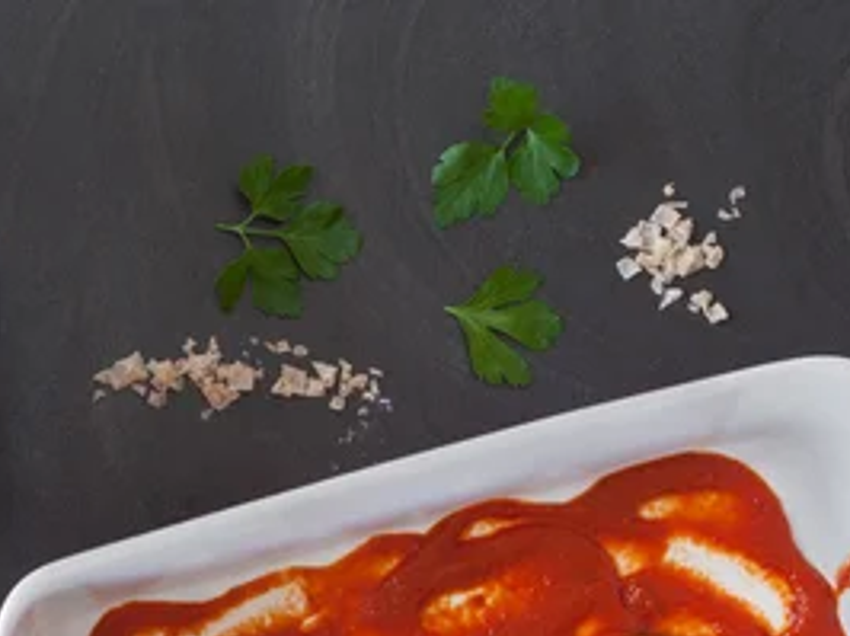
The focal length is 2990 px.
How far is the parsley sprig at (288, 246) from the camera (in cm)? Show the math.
Opposite edges: (270, 156), (270, 316)
Real size ~ 5.4 cm
Apparent size = 316 - 156 = 160 px
Depth = focal length * real size / apparent size = 2990 * 5.4 / 160 = 100.9 cm
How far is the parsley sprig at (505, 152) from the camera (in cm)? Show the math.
Opposite edges: (433, 166), (580, 166)
Real size ~ 4.9 cm
Apparent size = 580 - 433 = 147 px
Depth = focal length * real size / apparent size = 2990 * 4.9 / 147 = 99.7 cm
